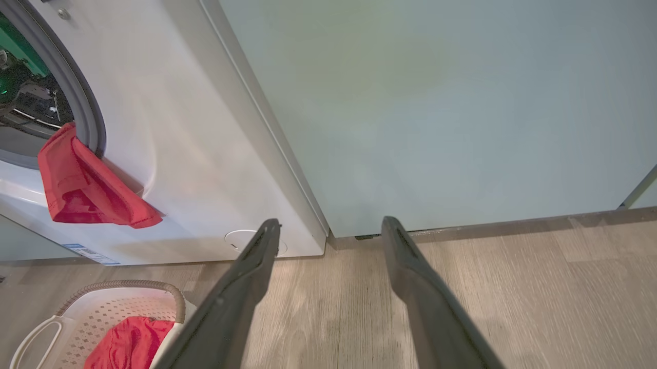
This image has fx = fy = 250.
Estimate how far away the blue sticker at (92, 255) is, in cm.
54.9
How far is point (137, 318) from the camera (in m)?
0.475
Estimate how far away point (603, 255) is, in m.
0.375
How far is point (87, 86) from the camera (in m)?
0.246
